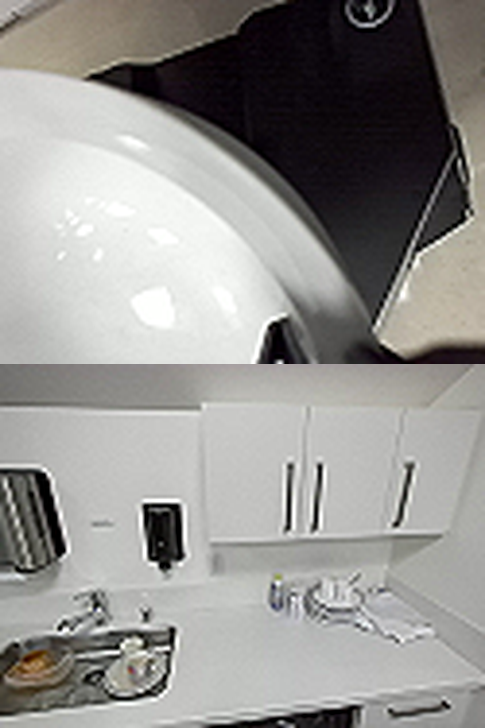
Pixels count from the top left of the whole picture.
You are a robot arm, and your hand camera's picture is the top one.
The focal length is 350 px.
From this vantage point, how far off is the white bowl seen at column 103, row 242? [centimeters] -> 17.3 cm.
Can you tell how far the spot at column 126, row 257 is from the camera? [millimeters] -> 172 mm.
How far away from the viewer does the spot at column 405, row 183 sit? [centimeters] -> 36.5 cm.
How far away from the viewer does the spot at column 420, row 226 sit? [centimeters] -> 35.1 cm.
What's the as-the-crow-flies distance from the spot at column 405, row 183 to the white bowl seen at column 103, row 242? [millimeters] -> 309 mm.
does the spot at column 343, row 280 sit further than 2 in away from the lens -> Yes.
